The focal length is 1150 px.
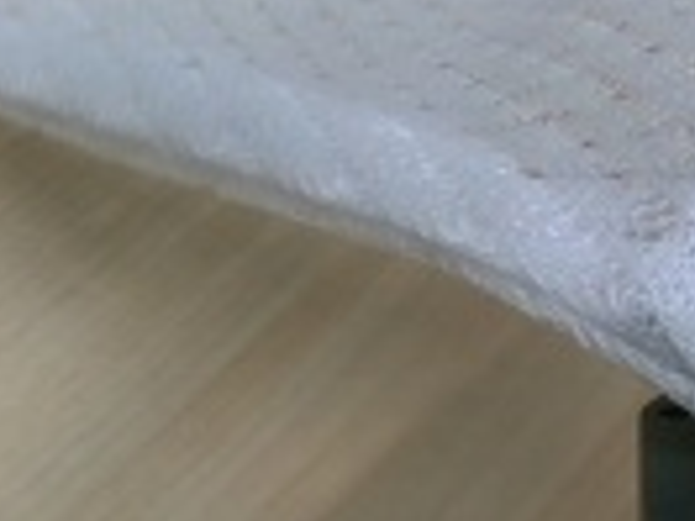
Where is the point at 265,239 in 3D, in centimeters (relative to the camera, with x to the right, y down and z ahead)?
(-0.9, -0.2, 15.0)

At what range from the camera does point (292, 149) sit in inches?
4.13

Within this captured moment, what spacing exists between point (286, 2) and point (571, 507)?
67 millimetres

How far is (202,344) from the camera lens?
5.64 inches

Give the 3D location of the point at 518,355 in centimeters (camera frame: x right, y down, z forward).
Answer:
(2.2, 1.2, 14.6)

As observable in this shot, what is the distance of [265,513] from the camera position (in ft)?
0.442

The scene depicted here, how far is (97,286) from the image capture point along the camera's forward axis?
0.145 meters

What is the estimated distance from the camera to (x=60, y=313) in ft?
0.471

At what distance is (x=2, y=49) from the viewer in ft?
0.434

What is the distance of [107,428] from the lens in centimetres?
13.8

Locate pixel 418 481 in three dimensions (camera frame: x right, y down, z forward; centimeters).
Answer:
(0.8, 2.6, 13.8)

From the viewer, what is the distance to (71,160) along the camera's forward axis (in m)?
0.152

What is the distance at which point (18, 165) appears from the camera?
15.1 centimetres
